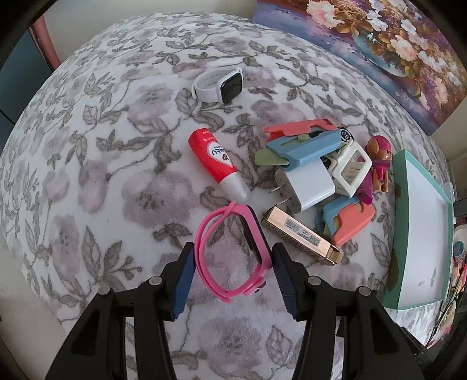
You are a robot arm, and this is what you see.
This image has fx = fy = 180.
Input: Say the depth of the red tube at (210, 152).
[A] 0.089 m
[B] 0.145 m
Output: [B] 0.145 m
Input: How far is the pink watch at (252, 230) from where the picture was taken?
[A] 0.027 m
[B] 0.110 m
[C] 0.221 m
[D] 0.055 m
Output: [B] 0.110 m
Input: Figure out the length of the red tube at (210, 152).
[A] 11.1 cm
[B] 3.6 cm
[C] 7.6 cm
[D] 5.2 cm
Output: [C] 7.6 cm
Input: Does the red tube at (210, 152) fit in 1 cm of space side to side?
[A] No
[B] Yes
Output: [A] No
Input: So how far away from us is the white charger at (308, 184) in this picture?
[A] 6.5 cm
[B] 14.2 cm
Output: [B] 14.2 cm
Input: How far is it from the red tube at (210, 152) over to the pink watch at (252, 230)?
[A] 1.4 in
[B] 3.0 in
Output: [B] 3.0 in
